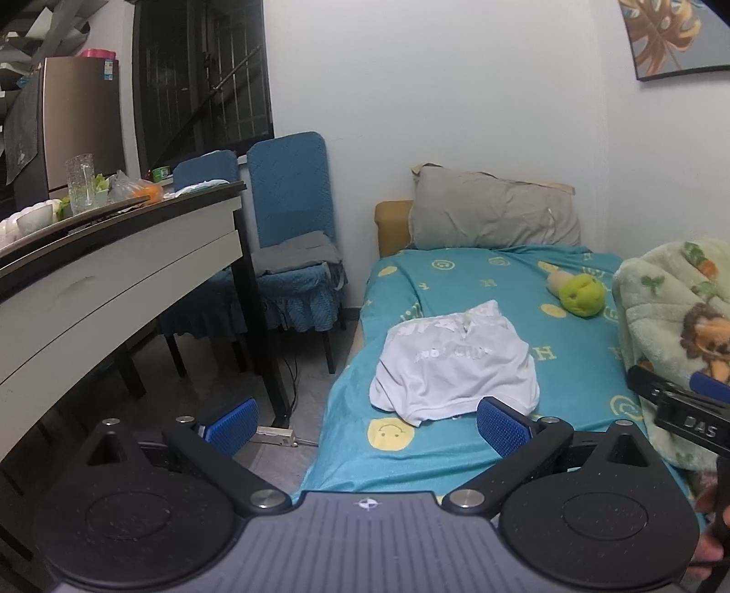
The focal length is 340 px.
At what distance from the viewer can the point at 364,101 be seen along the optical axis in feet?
3.993

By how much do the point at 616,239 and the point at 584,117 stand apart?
0.584 m

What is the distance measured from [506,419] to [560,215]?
4.240ft

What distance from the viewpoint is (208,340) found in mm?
1617

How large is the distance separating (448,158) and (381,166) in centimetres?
28.5

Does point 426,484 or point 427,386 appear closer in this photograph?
point 426,484

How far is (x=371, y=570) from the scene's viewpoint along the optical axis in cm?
4.2

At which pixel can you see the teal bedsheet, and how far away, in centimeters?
(575, 364), 56.3 centimeters

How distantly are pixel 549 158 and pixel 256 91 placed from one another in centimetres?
136.8

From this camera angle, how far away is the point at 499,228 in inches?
45.57

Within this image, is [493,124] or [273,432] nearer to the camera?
[273,432]

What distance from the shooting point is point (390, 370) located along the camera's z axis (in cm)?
56.2

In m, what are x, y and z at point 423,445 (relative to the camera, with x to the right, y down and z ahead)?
(0.074, 0.176, 0.444)

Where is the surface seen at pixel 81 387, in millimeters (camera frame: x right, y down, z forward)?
(-1515, 369, 1277)

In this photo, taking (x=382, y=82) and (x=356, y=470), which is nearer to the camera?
(x=356, y=470)

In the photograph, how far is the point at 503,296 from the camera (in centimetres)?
85.6

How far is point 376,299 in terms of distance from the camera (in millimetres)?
938

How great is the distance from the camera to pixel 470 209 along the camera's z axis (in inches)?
46.28
